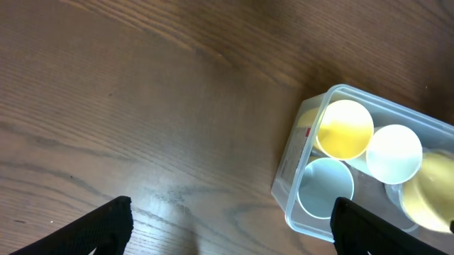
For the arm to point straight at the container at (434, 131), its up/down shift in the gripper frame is 6.7 centimetres down.
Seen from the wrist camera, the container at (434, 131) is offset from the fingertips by 28.0 centimetres to the right.
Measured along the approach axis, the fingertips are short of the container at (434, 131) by 20.7 centimetres.
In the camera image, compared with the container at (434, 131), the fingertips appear lower.
